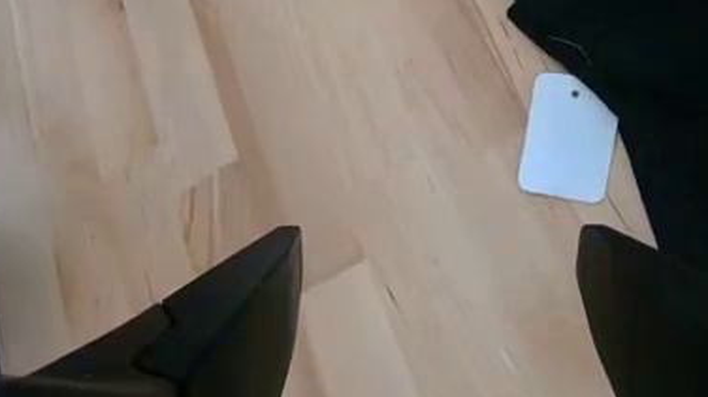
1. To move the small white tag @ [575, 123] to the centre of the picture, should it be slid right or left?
left
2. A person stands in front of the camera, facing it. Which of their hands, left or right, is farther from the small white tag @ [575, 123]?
right
